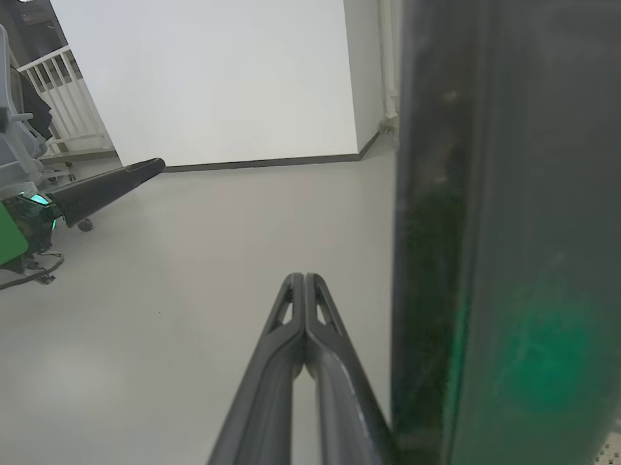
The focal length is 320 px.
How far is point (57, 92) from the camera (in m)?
2.415
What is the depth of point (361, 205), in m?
1.125
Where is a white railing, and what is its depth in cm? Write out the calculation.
Location: (78, 130)
Edges: (41, 57), (80, 150)
Size in pixels = sqrt((80 - 41)^2 + (150 - 57)^2) = 101 px
Actual size ≈ 78.1 cm
Depth = focal length * actual size / size in pixels = 320 * 78.1 / 101 = 247.4 cm
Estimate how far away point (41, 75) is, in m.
2.330
